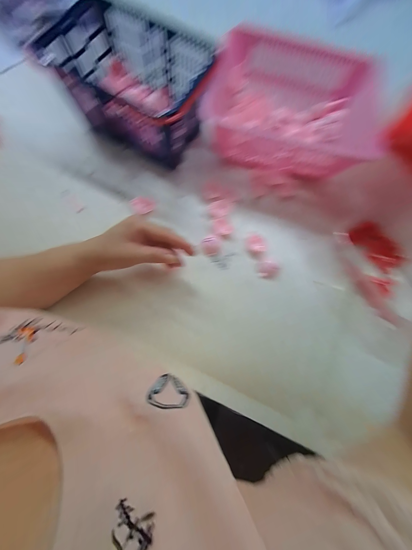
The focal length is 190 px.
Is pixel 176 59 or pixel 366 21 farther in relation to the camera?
pixel 366 21

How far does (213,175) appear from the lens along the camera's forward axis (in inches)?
13.89

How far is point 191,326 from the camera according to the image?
0.300 m

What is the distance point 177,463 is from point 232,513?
0.049m

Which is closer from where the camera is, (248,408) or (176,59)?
(248,408)

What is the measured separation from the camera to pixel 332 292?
324 mm

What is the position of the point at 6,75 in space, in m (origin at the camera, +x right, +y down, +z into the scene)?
(-0.392, -0.394, 0.378)

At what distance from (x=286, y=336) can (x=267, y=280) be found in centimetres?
9.4

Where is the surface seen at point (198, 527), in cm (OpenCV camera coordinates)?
(-0.4, 15.8, 12.0)

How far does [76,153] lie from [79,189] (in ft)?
0.263

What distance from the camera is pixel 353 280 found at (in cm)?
32.7

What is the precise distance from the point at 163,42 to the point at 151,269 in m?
0.357

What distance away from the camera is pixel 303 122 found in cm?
38.8

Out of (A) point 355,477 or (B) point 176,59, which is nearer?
(A) point 355,477

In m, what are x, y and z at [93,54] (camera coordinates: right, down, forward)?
(-0.196, -0.384, 0.334)

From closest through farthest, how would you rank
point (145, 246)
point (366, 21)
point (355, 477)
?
point (355, 477) < point (145, 246) < point (366, 21)

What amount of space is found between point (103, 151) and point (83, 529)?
0.472m

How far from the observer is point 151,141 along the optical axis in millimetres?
311

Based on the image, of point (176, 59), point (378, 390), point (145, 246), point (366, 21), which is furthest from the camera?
point (366, 21)

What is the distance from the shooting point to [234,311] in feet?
1.035

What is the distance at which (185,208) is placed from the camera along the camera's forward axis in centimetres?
34.5

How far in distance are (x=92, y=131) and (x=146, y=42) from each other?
0.541 feet

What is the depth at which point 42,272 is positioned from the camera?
23.1 centimetres
